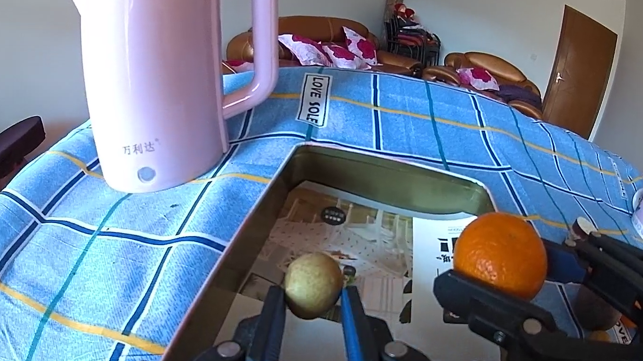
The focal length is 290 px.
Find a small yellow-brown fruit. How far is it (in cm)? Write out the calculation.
Position in the image: (313, 282)
Endpoints: (299, 257), (326, 311)
Apparent size = √((326 − 299)² + (311 − 257)²) = 60 px
Real size ≈ 2.5 cm
Distance from the camera = focal length × real size / apparent size = 290 × 2.5 / 60 = 12.1 cm
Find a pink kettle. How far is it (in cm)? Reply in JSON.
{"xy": [156, 80], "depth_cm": 18.0}
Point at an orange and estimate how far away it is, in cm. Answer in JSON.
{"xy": [501, 251], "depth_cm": 9.4}
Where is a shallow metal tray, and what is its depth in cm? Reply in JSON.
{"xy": [386, 164], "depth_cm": 20.3}
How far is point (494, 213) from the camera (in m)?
0.111
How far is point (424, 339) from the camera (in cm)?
14.3
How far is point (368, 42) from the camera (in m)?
2.668
